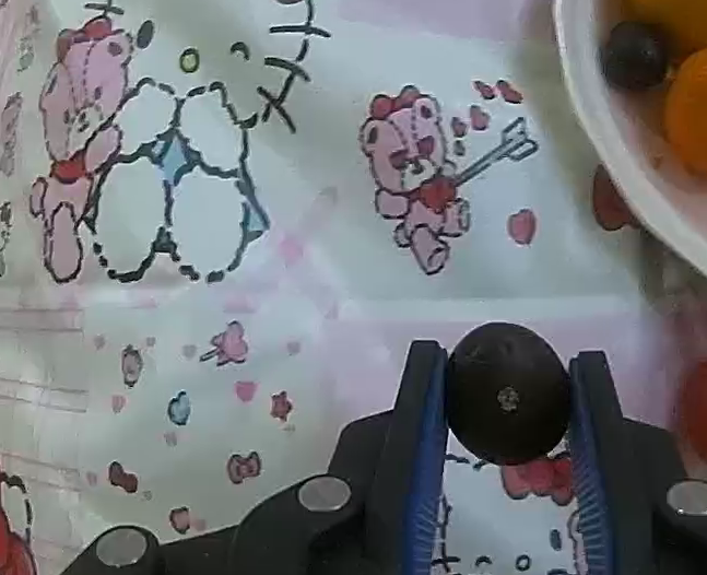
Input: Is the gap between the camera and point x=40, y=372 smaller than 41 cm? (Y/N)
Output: Y.
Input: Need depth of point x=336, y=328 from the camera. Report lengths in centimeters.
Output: Approximately 18.4 cm.
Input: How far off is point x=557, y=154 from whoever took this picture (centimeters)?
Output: Approximately 19.0 cm.
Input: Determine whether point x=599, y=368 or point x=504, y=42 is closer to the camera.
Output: Point x=599, y=368.
